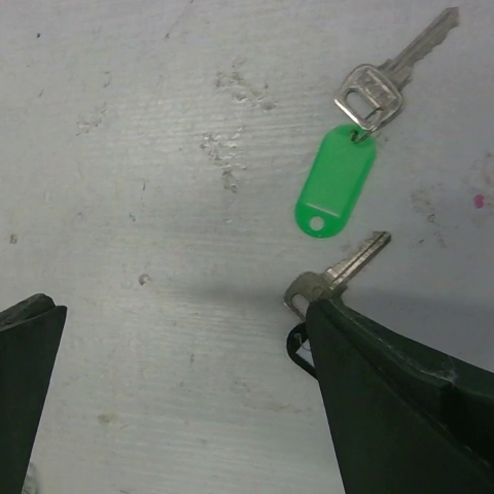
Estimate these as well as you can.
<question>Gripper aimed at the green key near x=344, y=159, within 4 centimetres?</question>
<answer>no</answer>
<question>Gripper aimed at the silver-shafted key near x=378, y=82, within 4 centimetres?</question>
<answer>no</answer>
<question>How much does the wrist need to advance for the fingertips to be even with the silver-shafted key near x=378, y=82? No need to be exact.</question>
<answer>Along the tool axis, the silver-shafted key near x=378, y=82 sits beyond the tool tip by 3 inches.</answer>
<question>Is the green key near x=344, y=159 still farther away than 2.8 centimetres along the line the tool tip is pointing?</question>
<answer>yes</answer>
